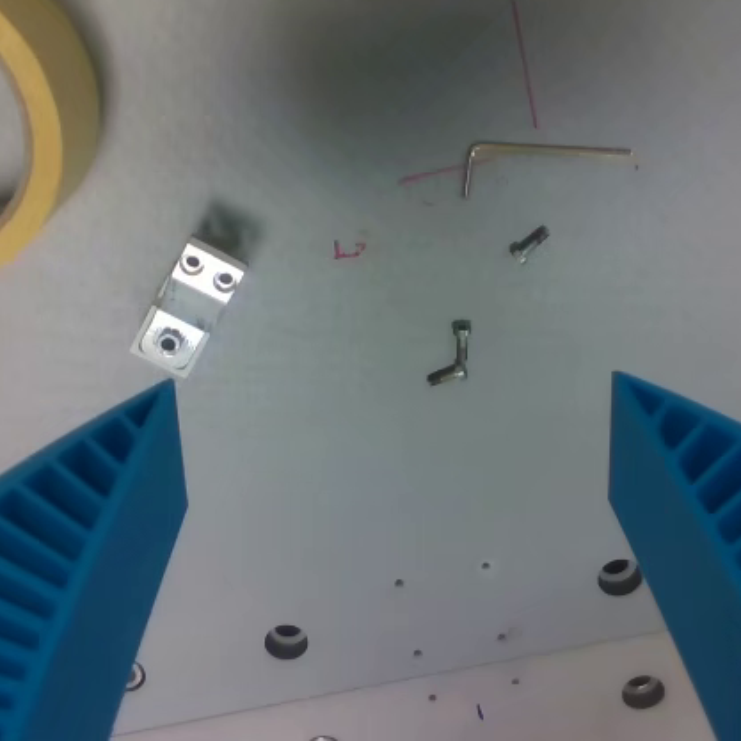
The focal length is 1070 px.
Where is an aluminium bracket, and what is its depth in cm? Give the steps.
Location: (191, 306)
Edge pixels: (159, 291), (215, 323)
Span in the image = sqrt((215 - 159)^2 + (323 - 291)^2) = 64 px
Actual span ≈ 2.1 cm
Depth = focal length * actual span / span in the image = 1070 * 2.1 / 64 = 35.1 cm
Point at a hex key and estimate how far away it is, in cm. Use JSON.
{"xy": [535, 148], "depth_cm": 36.9}
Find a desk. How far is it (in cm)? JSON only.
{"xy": [736, 31], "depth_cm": 35.5}
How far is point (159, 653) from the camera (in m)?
0.451
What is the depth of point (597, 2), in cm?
35.0
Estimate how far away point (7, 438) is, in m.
0.411
